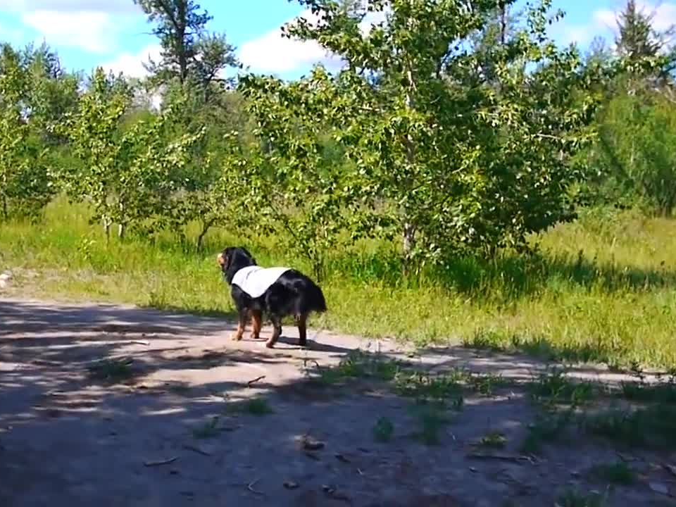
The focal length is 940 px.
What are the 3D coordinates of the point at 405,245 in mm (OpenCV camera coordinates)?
(1013, -121, 14101)

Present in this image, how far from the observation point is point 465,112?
13891 mm

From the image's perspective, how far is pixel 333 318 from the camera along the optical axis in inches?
433

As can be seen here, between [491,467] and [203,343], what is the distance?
3970 mm

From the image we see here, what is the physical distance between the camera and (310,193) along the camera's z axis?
47.3 ft

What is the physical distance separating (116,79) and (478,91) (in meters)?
24.4

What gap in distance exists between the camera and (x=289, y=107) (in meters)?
14.4

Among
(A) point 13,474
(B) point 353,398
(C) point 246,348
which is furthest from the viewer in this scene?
(C) point 246,348

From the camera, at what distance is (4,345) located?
27.8ft

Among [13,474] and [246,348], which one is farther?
[246,348]

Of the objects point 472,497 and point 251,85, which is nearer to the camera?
point 472,497

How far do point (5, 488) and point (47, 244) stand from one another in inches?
516

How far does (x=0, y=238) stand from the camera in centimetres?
1795

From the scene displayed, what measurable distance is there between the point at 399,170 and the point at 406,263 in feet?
4.79

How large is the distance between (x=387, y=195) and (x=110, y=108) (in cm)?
685

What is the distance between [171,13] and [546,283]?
2983 centimetres

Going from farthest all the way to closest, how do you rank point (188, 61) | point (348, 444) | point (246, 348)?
point (188, 61) > point (246, 348) > point (348, 444)

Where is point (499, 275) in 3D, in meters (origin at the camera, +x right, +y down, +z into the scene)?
(2.36, 0.32, 13.87)

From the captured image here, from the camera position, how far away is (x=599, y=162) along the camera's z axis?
27.0 meters

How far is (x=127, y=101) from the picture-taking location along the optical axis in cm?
1929

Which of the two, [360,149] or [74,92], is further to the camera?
[74,92]

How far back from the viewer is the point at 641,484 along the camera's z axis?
5.47m

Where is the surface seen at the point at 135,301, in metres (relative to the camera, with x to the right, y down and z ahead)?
(-2.64, 0.62, 12.16)
